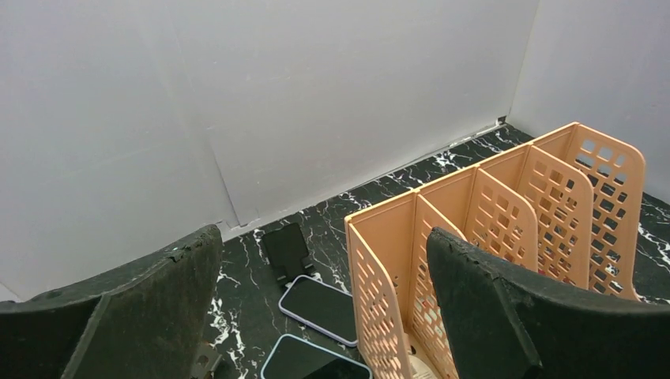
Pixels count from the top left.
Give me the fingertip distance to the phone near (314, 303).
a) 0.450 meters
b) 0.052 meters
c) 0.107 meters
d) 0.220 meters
a)
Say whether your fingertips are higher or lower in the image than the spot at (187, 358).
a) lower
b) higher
b)
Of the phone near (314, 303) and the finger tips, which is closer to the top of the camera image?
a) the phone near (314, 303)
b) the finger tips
b)
